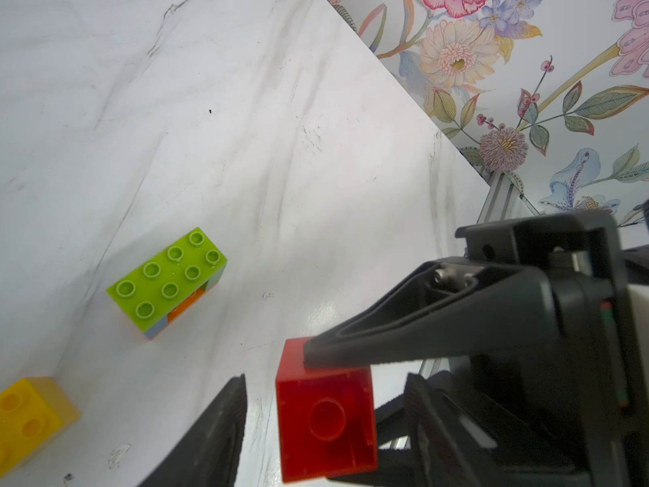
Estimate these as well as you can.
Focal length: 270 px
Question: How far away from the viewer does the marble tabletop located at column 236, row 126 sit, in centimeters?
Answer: 30.9 cm

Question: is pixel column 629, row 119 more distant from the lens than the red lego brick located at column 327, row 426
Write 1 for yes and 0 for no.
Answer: 1

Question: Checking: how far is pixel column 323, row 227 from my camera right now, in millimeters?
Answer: 315 mm

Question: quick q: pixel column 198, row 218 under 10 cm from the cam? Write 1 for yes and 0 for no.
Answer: 0

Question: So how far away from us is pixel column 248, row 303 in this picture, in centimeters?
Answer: 24.9 cm

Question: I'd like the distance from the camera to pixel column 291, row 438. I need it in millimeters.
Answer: 85 mm

